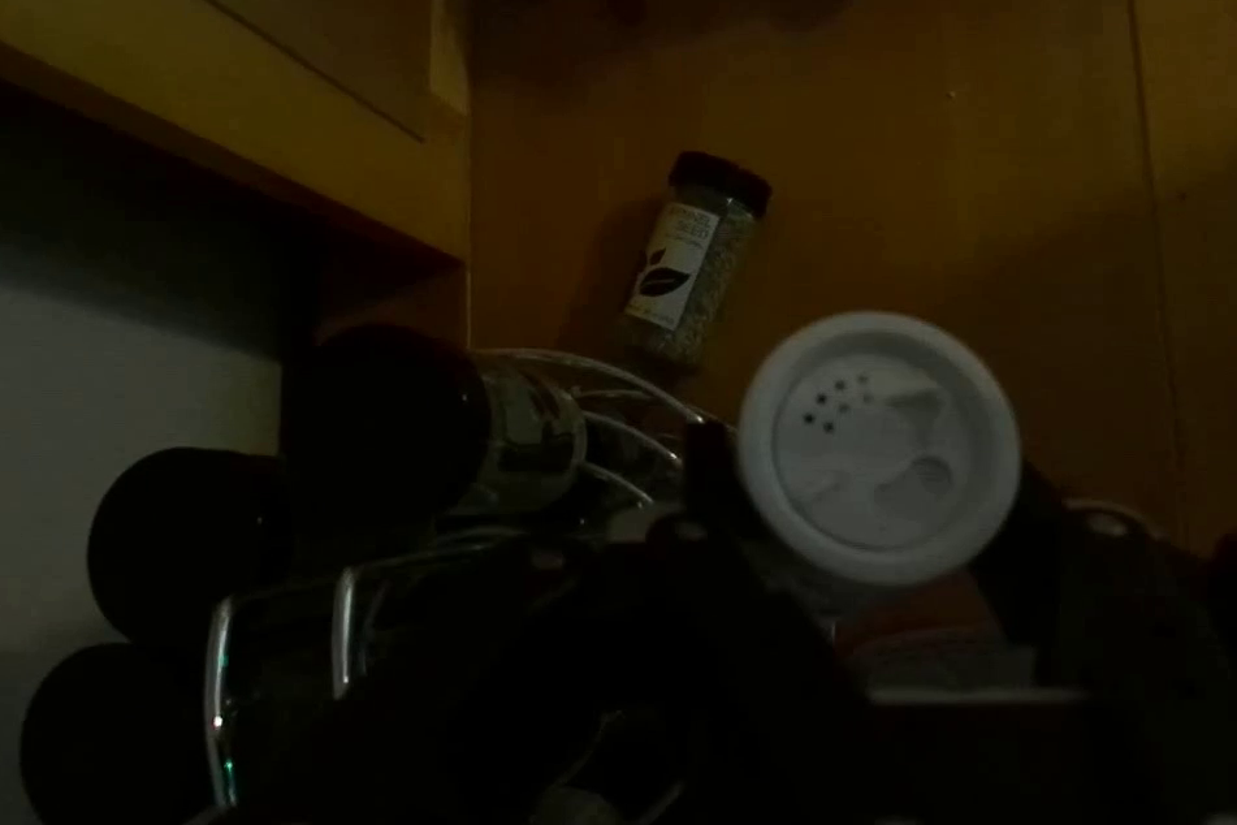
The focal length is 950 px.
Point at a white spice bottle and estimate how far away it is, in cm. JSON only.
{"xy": [714, 208], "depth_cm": 40.1}
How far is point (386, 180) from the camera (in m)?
0.400
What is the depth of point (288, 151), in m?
0.339
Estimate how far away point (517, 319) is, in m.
0.455
